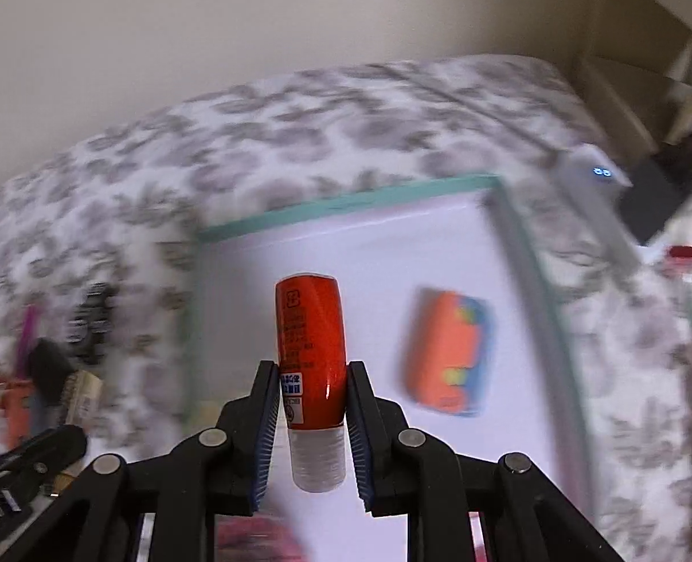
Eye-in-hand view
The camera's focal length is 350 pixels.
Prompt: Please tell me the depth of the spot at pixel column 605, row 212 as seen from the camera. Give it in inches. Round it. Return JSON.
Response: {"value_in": 8}

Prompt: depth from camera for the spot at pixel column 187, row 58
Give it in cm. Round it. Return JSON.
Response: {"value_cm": 34}

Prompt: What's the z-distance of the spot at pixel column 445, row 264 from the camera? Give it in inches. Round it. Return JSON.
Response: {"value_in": 9}

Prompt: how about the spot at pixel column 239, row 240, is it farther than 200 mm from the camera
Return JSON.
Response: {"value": true}

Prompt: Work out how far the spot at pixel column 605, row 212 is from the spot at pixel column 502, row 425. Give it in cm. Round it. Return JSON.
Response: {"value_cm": 18}

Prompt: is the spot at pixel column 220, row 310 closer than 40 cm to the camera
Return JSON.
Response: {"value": true}

